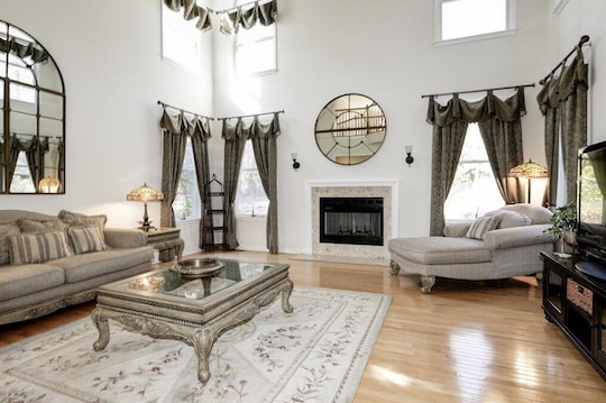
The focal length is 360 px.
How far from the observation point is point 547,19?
5165 millimetres

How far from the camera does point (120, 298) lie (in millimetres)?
2363

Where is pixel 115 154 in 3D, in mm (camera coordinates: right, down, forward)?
(-2647, -664, 4868)

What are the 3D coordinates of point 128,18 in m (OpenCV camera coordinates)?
(-2.57, -2.69, 5.07)

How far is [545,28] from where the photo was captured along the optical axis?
17.1 ft

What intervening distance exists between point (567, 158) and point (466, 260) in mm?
1557

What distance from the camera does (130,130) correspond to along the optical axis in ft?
16.8

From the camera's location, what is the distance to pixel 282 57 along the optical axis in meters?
6.55

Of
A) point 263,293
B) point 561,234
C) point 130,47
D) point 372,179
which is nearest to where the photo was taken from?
point 263,293

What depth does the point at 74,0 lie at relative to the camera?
428cm

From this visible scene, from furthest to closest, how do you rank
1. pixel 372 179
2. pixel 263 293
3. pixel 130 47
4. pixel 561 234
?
1. pixel 372 179
2. pixel 130 47
3. pixel 561 234
4. pixel 263 293

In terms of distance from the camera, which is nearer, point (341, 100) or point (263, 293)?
point (263, 293)

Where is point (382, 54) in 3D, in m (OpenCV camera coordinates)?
(1.30, -2.44, 5.98)

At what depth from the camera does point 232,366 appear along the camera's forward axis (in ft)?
7.71

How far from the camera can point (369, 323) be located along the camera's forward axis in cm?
314

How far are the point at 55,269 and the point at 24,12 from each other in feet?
9.50

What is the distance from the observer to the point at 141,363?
2377 mm

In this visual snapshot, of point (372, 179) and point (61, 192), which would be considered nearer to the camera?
point (61, 192)

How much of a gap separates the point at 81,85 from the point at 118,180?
131 cm

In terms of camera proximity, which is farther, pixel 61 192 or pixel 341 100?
pixel 341 100

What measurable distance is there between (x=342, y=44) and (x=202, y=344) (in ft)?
18.3

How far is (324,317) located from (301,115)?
13.4 ft

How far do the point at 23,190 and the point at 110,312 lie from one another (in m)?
2.37
